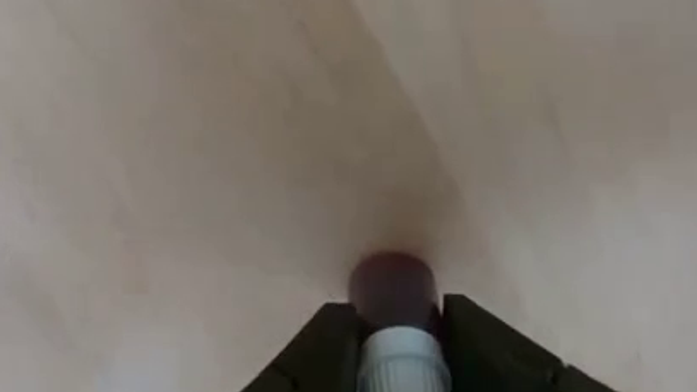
How far is the surface at 586,367 away from the surface at 112,221 (inches)? Just the number.
Answer:
4.2
distance camera the surface at 216,312
(Unit: inches) Just the number.
Answer:
4.8
Is it the case that the surface at 506,55 is closer to the camera than the surface at 586,367?
Answer:
yes
I'm trying to figure out if the surface at 648,38 or the surface at 112,221 is closer to the camera. Which?
Answer:
surface at 648,38
What depth does the camera see the surface at 660,273 at (inches)? Just the number.
Answer:
4.3
If I'm looking through this camera, how far away is the surface at 190,391 (inches)? Just the number.
Answer:
5.3
